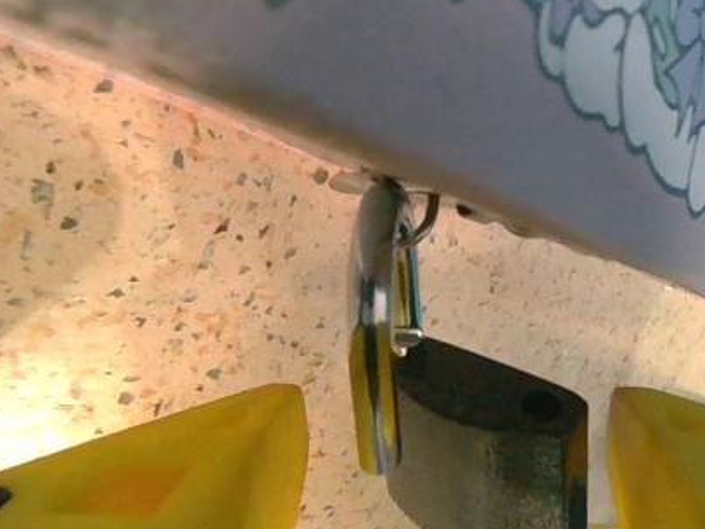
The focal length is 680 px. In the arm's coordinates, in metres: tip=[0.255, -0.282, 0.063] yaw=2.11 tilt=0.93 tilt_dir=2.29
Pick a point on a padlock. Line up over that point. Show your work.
Padlock: at (477, 443)
Going straight down, the gripper lands at: (454, 422)
Gap right in the picture ≈ 0.000 m
Gap up in the picture ≈ -0.001 m
Picture right, in the arm's axes = (cos(yaw), sin(yaw)) = (cos(2.11), sin(2.11)) = (-0.513, 0.858)
Picture up, in the arm's axes = (-sin(yaw), cos(yaw)) = (-0.858, -0.513)
Move = gap right × picture right + gap up × picture up = 0.000 × (-0.513, 0.858) + (-0.001) × (-0.858, -0.513) = (0.001, 0.001) m
New position = tip + move = (0.255, -0.282) + (0.001, 0.001) = (0.256, -0.281) m
Length of the move = √(0.001² + 0.001²) = 0.001 m
Already lined up (within 0.02 m)? 0.001 < 0.02, so yes
